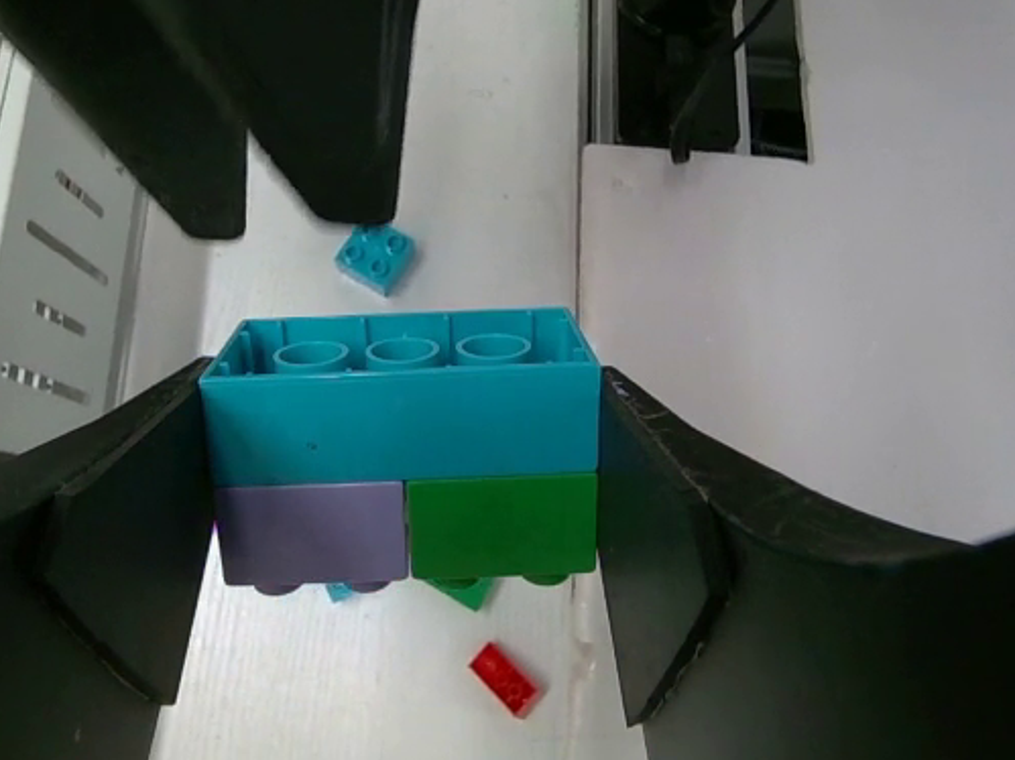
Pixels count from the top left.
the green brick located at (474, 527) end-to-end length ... 1.2 inches
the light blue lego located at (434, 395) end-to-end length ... 2.5 inches
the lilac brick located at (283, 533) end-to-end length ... 1.2 inches
